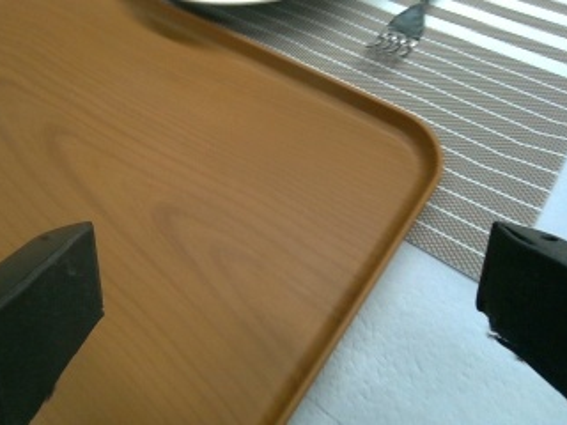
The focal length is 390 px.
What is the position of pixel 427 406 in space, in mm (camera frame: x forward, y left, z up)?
(167, -61, -82)

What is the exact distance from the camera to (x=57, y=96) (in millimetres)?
242

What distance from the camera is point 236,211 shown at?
20.4cm

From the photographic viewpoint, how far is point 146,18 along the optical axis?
0.275m

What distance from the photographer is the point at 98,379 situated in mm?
166

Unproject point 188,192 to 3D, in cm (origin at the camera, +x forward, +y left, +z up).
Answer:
(20.9, 5.2, 1.1)

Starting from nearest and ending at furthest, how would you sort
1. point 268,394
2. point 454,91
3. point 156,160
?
point 268,394 < point 156,160 < point 454,91

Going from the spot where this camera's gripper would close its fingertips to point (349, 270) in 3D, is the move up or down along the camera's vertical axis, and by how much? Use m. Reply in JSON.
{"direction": "down", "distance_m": 0.021}

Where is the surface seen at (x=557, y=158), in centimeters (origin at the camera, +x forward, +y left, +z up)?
(22.3, -15.0, 3.0)

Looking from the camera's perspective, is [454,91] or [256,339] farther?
[454,91]

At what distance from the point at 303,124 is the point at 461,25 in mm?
138

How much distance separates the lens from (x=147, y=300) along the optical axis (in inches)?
7.17

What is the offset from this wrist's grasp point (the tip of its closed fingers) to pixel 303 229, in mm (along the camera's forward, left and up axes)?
(87, -10, -2)

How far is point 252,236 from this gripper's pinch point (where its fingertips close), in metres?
0.086

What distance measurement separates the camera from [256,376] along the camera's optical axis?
0.167m

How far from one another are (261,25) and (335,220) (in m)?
0.157

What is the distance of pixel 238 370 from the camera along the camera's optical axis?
168 mm

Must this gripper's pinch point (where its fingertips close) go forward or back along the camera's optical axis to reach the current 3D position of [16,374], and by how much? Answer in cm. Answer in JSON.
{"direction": "back", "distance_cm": 5.5}

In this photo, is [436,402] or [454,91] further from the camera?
[454,91]

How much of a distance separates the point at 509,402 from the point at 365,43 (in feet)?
0.715

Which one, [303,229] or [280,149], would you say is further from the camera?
[280,149]

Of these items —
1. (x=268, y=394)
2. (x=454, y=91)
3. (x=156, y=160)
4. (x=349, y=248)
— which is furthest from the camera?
(x=454, y=91)

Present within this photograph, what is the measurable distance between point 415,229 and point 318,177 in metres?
0.057

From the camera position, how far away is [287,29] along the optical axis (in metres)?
0.268

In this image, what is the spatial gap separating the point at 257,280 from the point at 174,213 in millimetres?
58

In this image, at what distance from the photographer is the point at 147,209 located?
8.03 inches

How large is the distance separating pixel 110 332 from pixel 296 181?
0.120 meters
